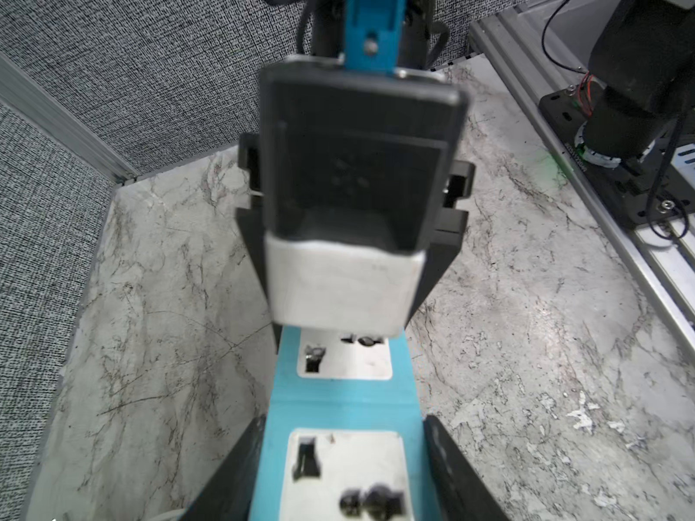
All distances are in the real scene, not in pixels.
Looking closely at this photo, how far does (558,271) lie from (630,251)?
0.069 metres

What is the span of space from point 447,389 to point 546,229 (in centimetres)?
19.8

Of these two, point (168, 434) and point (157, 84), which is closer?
point (168, 434)

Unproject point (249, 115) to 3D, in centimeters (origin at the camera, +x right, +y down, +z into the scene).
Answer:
(-19.0, -26.1, 56.0)

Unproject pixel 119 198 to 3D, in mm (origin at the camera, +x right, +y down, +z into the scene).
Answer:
(-405, -103, 506)

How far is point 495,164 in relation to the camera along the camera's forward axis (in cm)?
37.9

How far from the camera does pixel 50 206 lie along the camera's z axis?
452 millimetres

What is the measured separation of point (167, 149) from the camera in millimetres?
580

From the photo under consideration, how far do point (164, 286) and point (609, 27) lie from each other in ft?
1.785

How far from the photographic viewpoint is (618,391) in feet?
0.833

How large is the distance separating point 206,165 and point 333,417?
51.3 centimetres

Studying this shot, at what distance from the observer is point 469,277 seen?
0.321 meters

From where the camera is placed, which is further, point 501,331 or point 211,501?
point 501,331

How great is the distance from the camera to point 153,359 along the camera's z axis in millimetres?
356

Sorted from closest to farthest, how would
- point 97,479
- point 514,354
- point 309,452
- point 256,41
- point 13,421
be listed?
point 309,452 < point 514,354 < point 97,479 < point 13,421 < point 256,41

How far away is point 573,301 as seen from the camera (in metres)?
0.291

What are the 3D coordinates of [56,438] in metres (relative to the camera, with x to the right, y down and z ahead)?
(-0.352, 0.201, 0.337)

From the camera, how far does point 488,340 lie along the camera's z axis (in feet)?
0.953

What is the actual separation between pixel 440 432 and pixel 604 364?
27.5 centimetres

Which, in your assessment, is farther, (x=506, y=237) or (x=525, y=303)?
(x=506, y=237)

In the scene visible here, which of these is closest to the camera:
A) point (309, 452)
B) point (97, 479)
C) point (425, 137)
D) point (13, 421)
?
point (425, 137)

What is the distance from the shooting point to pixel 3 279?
0.379m

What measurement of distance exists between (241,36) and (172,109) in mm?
181
